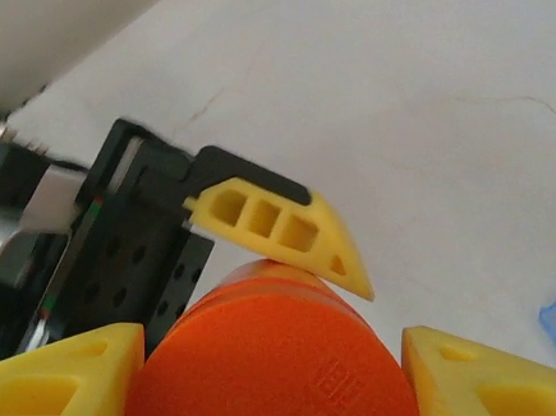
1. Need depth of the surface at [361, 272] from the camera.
about 162 mm
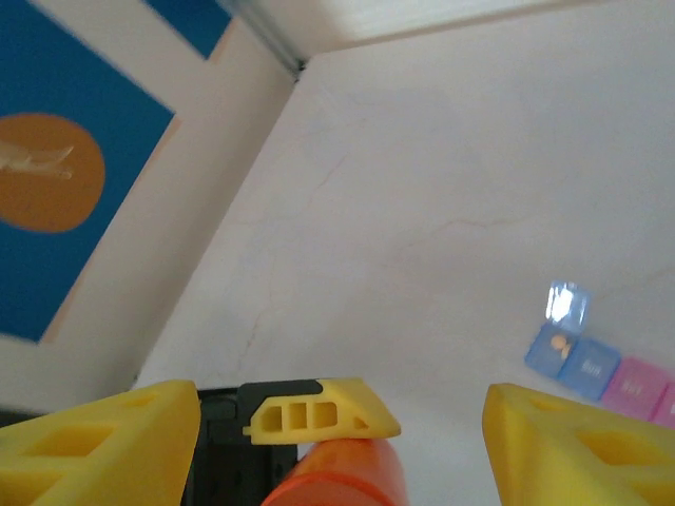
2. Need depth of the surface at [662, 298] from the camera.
about 309 mm
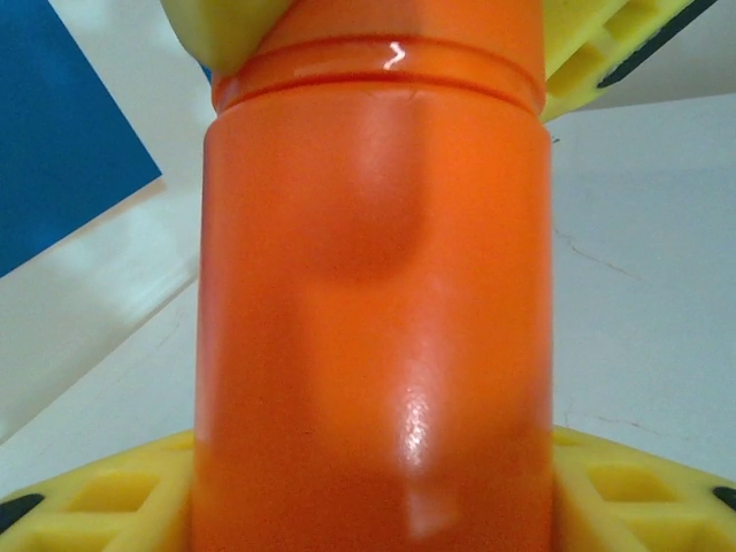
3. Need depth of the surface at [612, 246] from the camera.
about 360 mm
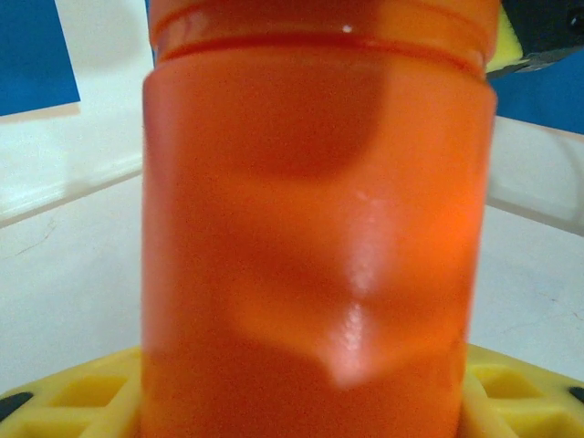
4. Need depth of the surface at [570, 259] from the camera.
about 470 mm
